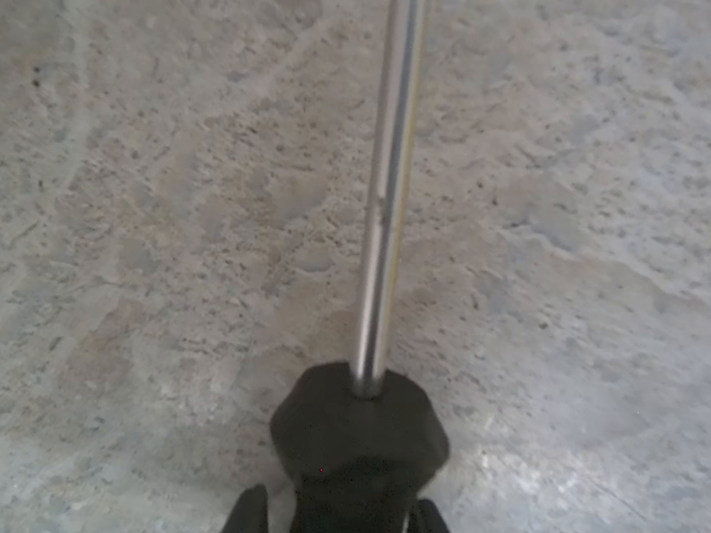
Depth reading at the point at (238, 509)? Roughly is fine. Tell me briefly.
Answer: 0.08 m or so.
how far away is the point at (682, 123) from the camera in this shot
Roughly is fine. Tell me briefly.
Answer: I'd say 0.08 m.
Can you measure the point at (400, 102) to the point at (238, 509)? Roughly is fine. Tell me briefly.
Answer: My estimate is 0.07 m.
